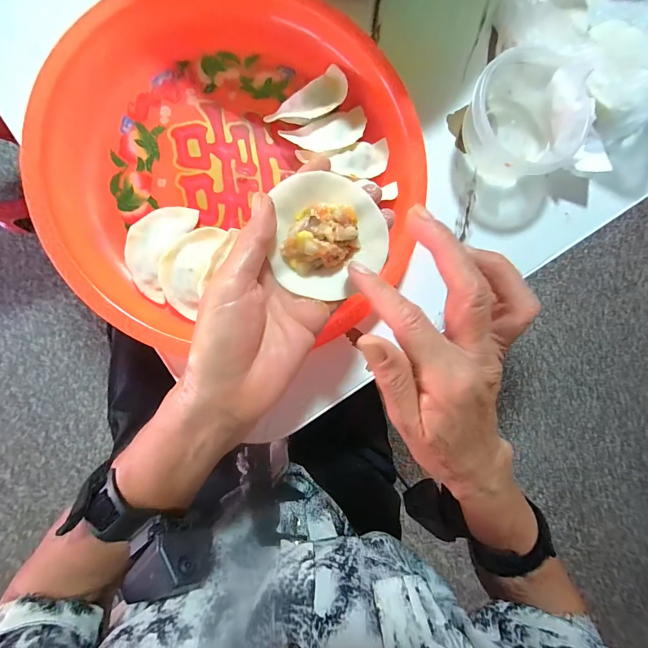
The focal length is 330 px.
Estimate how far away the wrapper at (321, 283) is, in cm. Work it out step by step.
Edge pixels: (328, 171), (328, 302)
Physical size ≈ 8.0 cm
Size in pixels = 302 - 171 = 131 px
Depth = focal length * physical size / size in pixels = 330 * 8.0 / 131 = 20.2 cm
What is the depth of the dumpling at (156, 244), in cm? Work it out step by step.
Edge pixels: (188, 207), (150, 300)
Physical size ≈ 7.9 cm
Size in pixels = sqrt((188 - 150)^2 + (300 - 207)^2) = 100 px
Depth = focal length * physical size / size in pixels = 330 * 7.9 / 100 = 26.1 cm
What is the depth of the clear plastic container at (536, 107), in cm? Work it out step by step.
Edge pixels: (512, 47), (512, 183)
Physical size ≈ 12.2 cm
Size in pixels = 183 - 47 = 136 px
Depth = focal length * physical size / size in pixels = 330 * 12.2 / 136 = 29.6 cm
